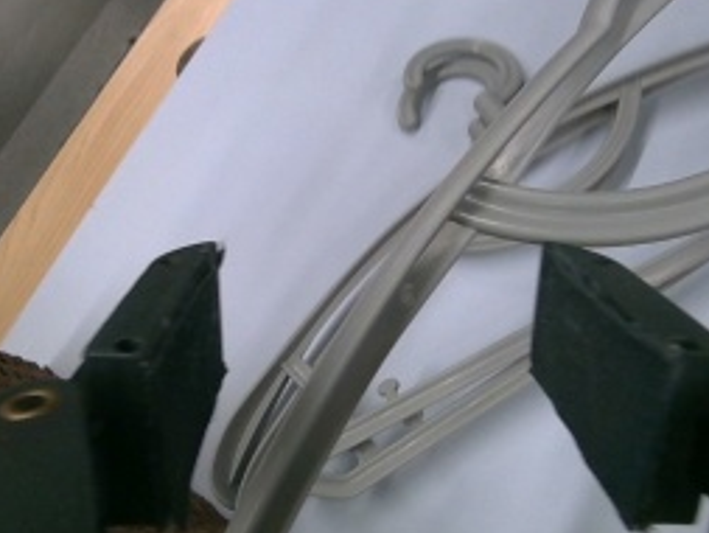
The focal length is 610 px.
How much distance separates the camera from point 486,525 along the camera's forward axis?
0.869 feet

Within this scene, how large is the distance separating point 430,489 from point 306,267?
134 millimetres

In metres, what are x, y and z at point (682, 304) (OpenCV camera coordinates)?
(0.143, 0.016, 0.275)

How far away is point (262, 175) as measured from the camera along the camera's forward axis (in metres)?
0.38

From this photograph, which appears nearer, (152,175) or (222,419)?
(222,419)

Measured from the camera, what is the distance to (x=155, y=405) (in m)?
0.07

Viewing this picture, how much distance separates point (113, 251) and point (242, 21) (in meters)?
0.19

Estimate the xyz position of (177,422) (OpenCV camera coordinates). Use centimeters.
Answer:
(-2.4, 2.1, 8.3)

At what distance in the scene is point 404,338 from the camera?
0.31m

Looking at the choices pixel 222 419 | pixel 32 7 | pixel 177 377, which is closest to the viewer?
pixel 177 377

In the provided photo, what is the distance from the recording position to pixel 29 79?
156.1 cm

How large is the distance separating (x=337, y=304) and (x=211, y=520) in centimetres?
12.1

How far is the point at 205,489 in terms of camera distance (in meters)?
0.31

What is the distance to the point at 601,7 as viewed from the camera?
0.12 meters

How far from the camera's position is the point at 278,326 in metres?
0.33

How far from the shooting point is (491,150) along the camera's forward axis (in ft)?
0.37

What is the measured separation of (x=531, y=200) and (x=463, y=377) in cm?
16.8

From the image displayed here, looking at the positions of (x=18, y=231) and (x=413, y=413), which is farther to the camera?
(x=18, y=231)

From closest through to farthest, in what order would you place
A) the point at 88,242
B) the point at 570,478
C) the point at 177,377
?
the point at 177,377 → the point at 570,478 → the point at 88,242

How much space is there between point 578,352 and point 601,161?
0.24 metres

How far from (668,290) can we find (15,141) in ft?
5.22

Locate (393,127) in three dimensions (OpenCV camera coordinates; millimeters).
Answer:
(23, -82, 361)

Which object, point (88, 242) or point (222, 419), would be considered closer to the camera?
point (222, 419)
